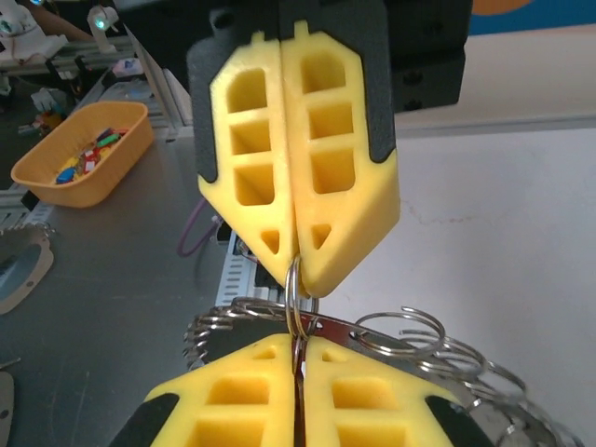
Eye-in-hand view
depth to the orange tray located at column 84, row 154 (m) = 0.71
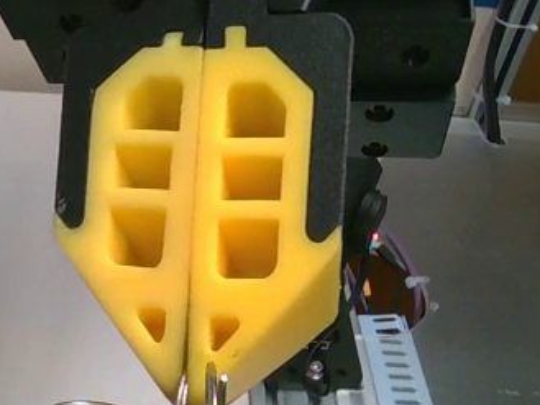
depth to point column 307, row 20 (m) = 0.11
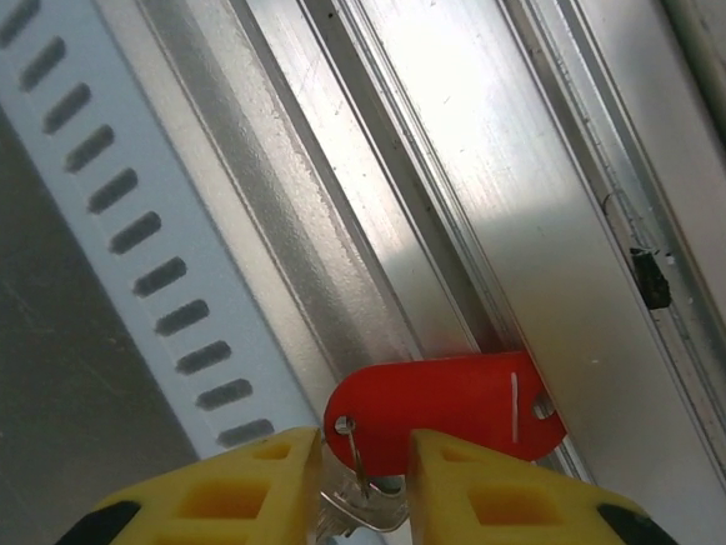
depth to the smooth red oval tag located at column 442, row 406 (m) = 0.09
